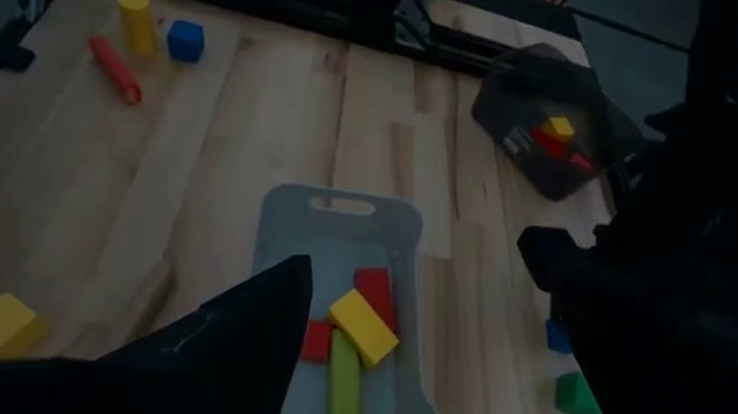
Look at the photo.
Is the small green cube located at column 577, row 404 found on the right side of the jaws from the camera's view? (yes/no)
yes
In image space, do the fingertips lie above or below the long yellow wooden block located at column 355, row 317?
above
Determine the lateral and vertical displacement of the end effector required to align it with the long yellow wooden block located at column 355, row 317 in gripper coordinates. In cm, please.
4.5 to the left, then 16.0 down
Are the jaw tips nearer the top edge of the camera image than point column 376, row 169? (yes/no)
no
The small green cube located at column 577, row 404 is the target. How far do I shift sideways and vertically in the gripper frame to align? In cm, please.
15.4 to the right, then 25.3 down
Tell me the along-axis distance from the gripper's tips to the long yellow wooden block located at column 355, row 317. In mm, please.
203
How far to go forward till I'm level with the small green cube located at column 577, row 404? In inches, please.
7.9
